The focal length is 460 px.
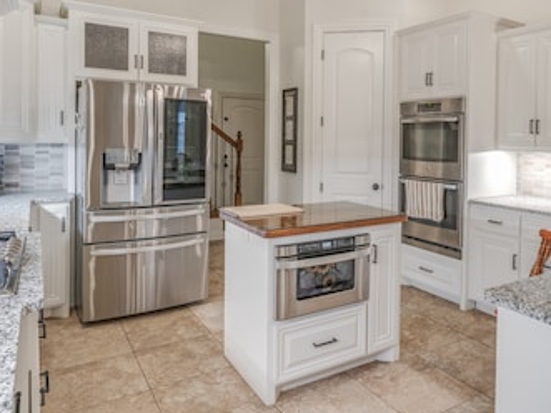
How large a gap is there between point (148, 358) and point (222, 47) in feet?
13.8

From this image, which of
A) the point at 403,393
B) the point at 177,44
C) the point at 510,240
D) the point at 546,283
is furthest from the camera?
the point at 177,44

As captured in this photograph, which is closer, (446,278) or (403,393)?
(403,393)

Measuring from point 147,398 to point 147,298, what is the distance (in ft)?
3.77

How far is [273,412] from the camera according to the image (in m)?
2.40

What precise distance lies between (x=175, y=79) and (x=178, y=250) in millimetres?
1363

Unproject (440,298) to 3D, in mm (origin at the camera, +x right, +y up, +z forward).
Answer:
(1376, -753, 3781)

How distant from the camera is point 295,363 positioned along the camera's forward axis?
2.45m

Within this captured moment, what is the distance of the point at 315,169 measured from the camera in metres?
4.31

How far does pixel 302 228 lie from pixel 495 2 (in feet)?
9.84

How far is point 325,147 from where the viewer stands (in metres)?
4.25

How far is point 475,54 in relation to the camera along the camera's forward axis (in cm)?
326

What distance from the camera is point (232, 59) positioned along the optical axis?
6118 millimetres

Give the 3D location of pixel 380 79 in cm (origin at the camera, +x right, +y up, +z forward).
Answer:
(96, 116, 400)

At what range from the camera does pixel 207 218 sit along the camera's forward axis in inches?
149

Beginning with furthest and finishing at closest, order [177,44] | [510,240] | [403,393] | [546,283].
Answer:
[177,44]
[510,240]
[403,393]
[546,283]

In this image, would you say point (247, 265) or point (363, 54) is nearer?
point (247, 265)

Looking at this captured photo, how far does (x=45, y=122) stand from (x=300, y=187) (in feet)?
6.99

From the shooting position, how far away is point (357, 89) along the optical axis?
4.10 m

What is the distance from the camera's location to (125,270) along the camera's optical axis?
358cm

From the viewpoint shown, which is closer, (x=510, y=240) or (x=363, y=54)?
(x=510, y=240)

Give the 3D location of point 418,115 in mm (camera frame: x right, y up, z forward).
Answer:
(1212, 766, 3705)

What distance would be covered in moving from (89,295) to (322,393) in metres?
1.85
